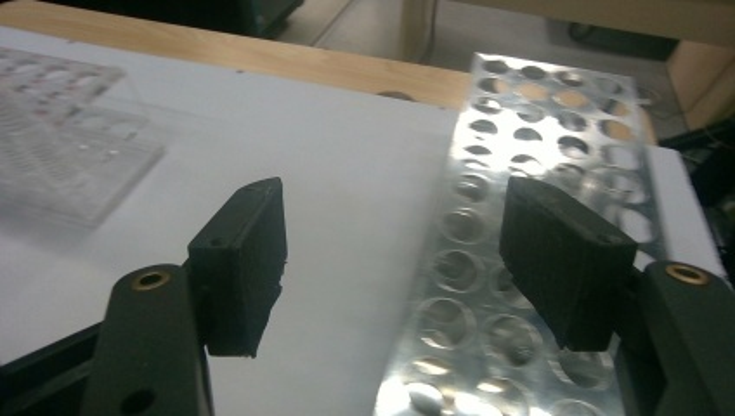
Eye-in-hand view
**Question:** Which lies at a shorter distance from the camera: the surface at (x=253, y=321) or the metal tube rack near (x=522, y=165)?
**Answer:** For the surface at (x=253, y=321) versus the metal tube rack near (x=522, y=165), closer to the camera is the surface at (x=253, y=321).

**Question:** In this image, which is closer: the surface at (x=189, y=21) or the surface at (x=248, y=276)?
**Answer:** Between the surface at (x=189, y=21) and the surface at (x=248, y=276), the one that comes first in depth is the surface at (x=248, y=276).

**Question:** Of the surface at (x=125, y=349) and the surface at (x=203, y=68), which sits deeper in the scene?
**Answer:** For the surface at (x=125, y=349) versus the surface at (x=203, y=68), the deeper object is the surface at (x=203, y=68).

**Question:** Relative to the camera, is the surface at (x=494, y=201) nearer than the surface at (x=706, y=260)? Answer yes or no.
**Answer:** Yes.

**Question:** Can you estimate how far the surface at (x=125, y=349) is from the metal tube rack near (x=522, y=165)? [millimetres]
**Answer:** The estimated distance from the surface at (x=125, y=349) to the metal tube rack near (x=522, y=165) is 183 millimeters.

